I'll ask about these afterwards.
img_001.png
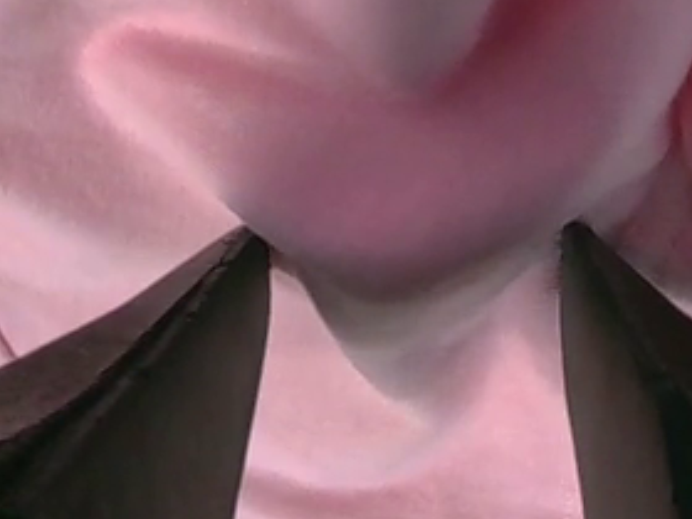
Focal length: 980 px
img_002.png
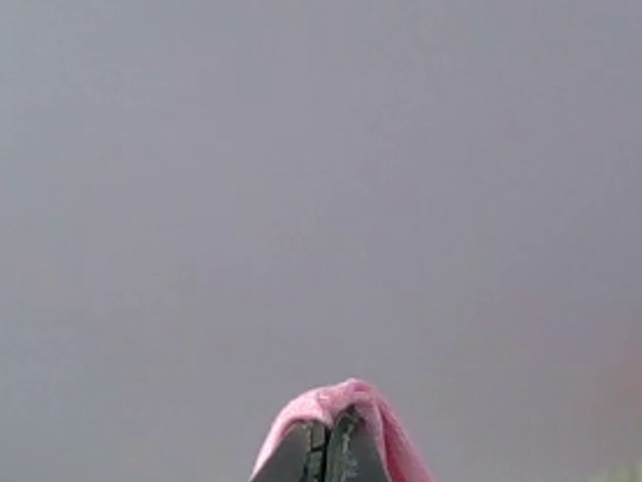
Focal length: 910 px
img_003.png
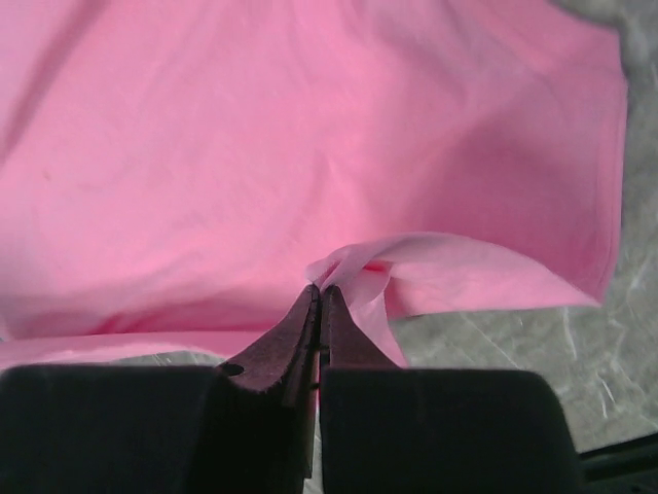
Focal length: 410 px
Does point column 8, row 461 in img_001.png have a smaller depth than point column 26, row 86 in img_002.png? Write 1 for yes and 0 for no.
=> 1
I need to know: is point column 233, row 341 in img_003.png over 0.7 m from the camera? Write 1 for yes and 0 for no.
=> 0
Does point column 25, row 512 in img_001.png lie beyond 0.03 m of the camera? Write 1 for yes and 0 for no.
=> 1
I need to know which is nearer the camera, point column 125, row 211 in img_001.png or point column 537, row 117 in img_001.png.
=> point column 537, row 117 in img_001.png
